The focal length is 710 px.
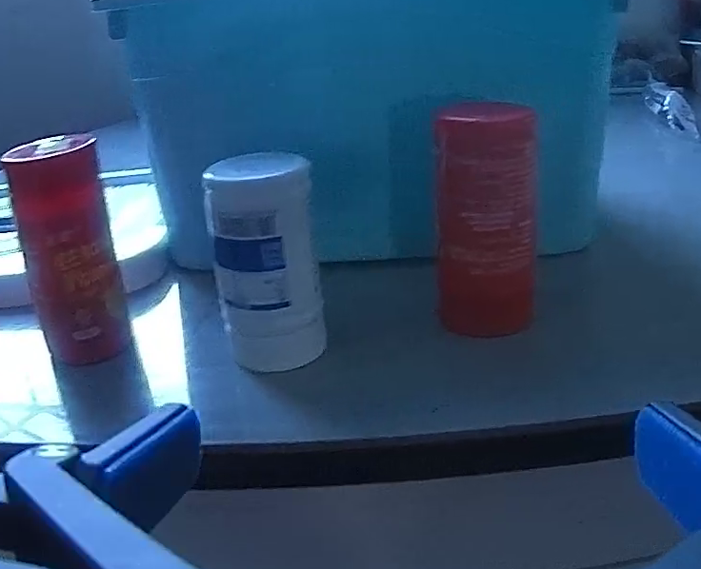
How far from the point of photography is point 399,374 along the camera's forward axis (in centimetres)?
31.5

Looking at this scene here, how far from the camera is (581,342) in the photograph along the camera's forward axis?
1.063ft

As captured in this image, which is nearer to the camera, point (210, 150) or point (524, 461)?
point (524, 461)

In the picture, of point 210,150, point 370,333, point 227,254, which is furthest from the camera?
point 210,150

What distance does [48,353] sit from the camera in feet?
1.137

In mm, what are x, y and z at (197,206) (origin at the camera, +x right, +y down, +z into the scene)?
(-90, -45, 409)

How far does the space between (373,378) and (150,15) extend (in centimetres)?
22.2

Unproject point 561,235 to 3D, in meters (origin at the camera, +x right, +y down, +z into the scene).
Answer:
(0.125, -0.029, 0.408)

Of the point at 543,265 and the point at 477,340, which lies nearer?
the point at 477,340

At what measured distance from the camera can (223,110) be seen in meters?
0.378

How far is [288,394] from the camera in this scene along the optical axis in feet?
1.005

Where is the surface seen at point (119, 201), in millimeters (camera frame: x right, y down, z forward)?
(-186, -65, 547)

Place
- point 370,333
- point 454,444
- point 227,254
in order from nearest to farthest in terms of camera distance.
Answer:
point 454,444 < point 227,254 < point 370,333

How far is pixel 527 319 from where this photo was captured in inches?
13.32

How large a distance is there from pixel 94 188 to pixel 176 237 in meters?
0.108

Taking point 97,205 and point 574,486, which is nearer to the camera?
point 574,486

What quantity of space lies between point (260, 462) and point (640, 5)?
0.970m

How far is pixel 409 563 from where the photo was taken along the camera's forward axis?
0.927 ft

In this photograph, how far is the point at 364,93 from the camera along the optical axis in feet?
1.206

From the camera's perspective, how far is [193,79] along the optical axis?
0.369 metres

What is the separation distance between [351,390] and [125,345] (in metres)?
0.125

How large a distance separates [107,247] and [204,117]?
0.318 feet

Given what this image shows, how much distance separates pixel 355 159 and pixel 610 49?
0.509ft
